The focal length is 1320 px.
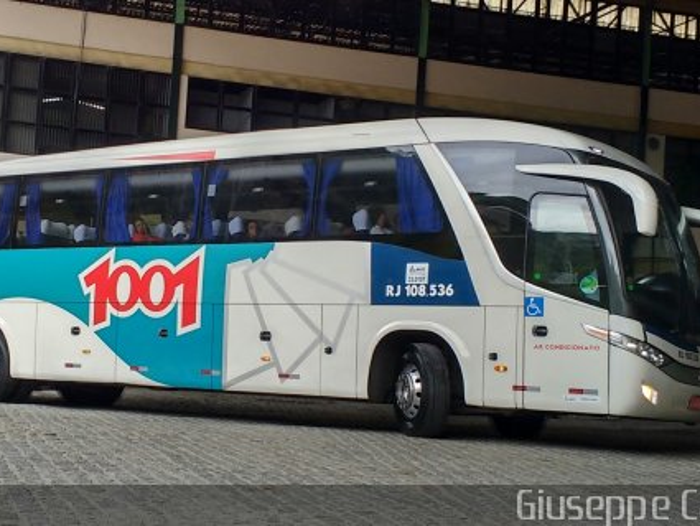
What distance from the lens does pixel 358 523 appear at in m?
8.48

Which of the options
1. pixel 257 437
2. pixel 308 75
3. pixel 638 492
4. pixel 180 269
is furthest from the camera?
pixel 308 75

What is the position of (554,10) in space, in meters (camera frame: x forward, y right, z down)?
(34.49, 5.30, -6.54)

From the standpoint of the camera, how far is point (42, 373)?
61.6ft

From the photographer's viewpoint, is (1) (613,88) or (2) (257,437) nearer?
(2) (257,437)

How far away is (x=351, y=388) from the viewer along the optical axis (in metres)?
15.9

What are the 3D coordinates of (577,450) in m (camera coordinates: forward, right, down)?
(14.85, 2.54, 2.10)

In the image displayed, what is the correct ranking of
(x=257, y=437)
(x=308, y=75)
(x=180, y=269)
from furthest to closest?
(x=308, y=75), (x=180, y=269), (x=257, y=437)

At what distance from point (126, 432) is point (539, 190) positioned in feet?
17.3

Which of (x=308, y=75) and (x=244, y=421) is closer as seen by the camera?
(x=244, y=421)

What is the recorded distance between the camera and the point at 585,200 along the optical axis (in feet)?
47.6

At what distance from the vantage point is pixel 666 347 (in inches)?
557

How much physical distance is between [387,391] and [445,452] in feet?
7.94

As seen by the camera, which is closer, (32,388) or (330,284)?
(330,284)

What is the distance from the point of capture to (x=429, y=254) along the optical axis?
15.3m

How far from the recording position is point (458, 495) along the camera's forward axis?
9998mm

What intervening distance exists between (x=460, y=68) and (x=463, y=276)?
62.0 feet

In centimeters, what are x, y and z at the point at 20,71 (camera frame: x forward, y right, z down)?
(3008, -755, -438)

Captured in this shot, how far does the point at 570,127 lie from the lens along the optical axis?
1344 inches

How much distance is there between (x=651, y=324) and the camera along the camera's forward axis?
14112 millimetres

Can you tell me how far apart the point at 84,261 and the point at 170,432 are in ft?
14.7

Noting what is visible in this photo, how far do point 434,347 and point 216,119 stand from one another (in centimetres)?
1722

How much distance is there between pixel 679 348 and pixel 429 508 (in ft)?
19.2
